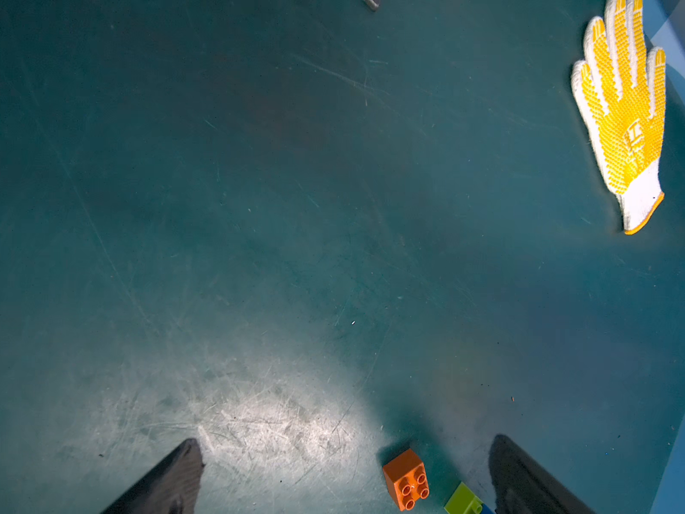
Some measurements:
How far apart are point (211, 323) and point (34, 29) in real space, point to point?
~6.1 inches.
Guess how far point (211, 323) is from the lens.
~7.1 inches.
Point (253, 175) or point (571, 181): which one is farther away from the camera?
Point (571, 181).
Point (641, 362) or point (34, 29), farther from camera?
Point (641, 362).
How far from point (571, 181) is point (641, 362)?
~12.7 inches.
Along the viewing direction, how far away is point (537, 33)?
~10.2 inches.
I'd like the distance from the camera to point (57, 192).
~5.8 inches.
